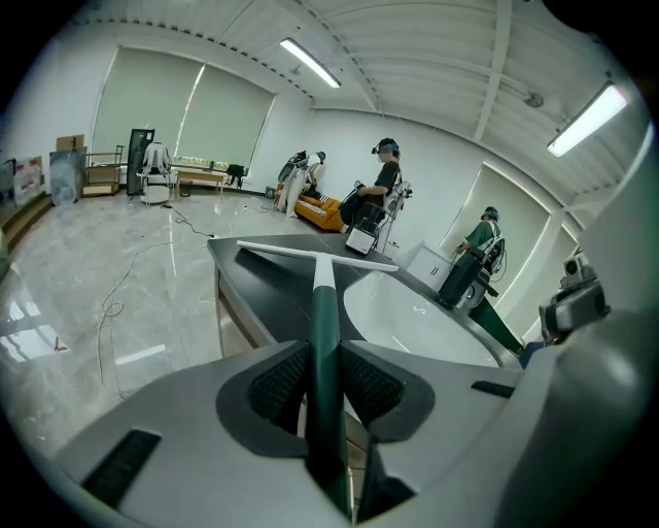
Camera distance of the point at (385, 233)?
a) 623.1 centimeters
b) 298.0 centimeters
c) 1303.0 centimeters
b
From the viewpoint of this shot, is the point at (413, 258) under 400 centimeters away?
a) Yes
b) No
a
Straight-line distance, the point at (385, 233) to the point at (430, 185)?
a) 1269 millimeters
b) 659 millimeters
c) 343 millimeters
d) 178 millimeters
a
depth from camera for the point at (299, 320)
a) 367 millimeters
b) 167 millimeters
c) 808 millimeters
b
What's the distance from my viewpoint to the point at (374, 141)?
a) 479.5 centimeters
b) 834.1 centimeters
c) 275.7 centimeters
c
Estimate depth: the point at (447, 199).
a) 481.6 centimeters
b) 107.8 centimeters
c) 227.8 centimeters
c
